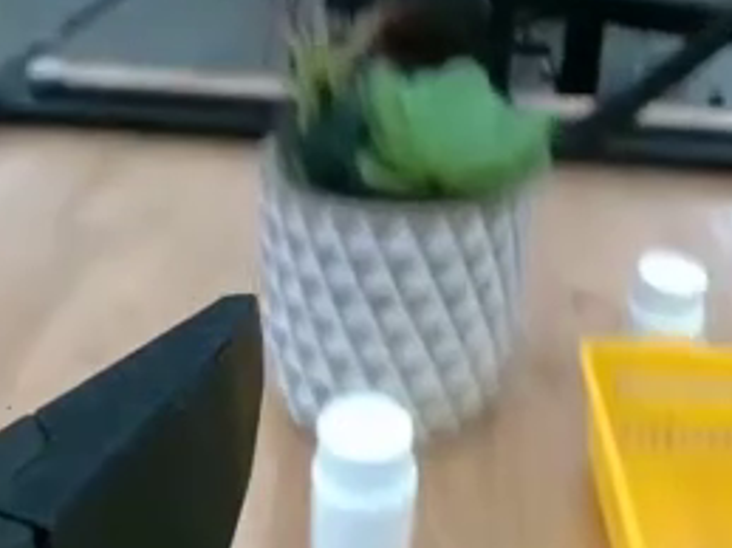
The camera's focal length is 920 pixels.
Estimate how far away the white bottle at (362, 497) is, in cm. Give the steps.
Physical size ≈ 3.8 cm
Opposite edges: (312, 497), (414, 497)
Size in pixels = 414 - 312 = 102 px
Depth = focal length · physical size / size in pixels = 920 · 3.8 / 102 = 34.3 cm
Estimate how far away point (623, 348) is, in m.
0.426
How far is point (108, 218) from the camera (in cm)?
63.4
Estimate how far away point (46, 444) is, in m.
0.069
